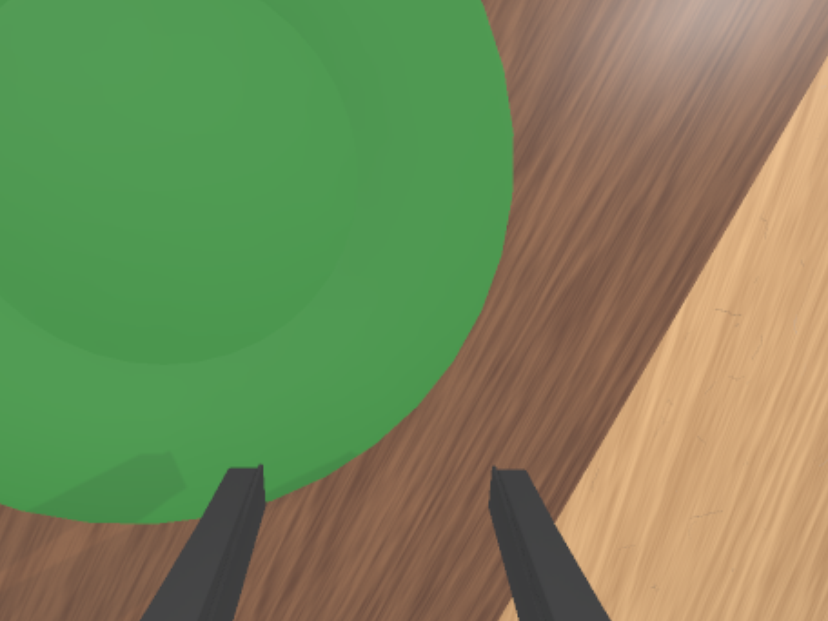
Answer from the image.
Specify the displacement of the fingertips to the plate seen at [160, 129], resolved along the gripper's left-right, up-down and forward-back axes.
left by 5.9 centimetres, up by 7.9 centimetres and forward by 4.4 centimetres
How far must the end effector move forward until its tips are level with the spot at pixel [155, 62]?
around 4.6 centimetres
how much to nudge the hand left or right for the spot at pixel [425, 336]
right by 1.4 centimetres
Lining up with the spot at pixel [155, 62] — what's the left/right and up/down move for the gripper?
left by 6.0 centimetres and up by 9.6 centimetres
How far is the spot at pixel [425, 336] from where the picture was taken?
around 14.1 centimetres
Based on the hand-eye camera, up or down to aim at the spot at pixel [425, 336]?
up
